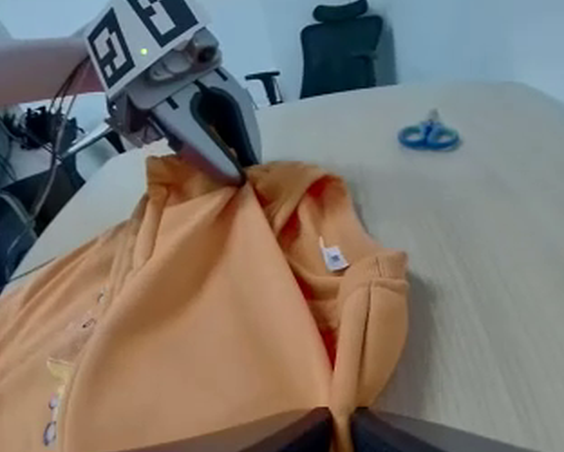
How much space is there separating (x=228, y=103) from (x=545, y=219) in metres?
0.31

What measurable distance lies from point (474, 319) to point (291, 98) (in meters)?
2.15

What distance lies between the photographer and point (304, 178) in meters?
0.24

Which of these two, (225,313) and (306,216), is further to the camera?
(306,216)

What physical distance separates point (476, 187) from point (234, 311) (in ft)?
0.76

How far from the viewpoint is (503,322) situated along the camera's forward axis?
0.391 feet

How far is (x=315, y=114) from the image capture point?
18.46 inches

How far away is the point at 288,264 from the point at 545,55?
25.80 inches

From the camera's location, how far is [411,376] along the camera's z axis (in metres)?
0.12

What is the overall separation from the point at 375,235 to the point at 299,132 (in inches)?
10.37

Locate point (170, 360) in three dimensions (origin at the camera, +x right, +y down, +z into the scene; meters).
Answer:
(-0.072, 0.081, 0.157)

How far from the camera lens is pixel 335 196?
0.23 m

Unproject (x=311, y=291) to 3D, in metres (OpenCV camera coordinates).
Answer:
(0.017, 0.038, 0.156)

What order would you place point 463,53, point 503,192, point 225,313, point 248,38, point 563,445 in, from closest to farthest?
1. point 563,445
2. point 225,313
3. point 503,192
4. point 463,53
5. point 248,38

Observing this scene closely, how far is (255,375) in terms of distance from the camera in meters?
0.14

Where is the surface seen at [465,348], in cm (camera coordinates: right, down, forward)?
(9.9, 6.5, 11.8)

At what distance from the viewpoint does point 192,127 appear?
245mm

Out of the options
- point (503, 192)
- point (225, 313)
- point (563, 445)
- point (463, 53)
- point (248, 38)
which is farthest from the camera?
point (248, 38)

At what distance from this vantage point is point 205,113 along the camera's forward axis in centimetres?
28.4

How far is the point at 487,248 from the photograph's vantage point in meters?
0.16

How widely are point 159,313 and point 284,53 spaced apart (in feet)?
6.84

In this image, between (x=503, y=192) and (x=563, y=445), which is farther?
(x=503, y=192)

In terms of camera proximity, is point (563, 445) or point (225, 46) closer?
point (563, 445)
